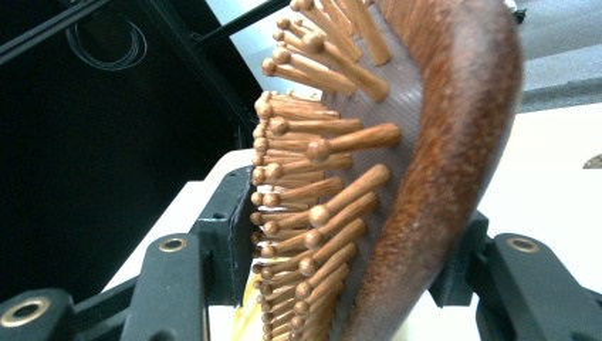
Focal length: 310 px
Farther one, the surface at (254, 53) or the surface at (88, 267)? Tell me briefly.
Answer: The surface at (254, 53) is the farther one.
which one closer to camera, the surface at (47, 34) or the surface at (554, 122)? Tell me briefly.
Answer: the surface at (554, 122)
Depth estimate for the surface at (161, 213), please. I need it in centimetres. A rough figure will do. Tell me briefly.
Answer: Around 131 centimeters.
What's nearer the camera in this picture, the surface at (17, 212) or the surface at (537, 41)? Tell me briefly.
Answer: The surface at (17, 212), by the look of it.
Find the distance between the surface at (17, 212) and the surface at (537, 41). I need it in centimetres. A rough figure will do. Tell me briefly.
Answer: I'd say 202 centimeters.
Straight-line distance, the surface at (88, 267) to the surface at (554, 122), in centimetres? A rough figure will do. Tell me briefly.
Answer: roughly 135 centimeters
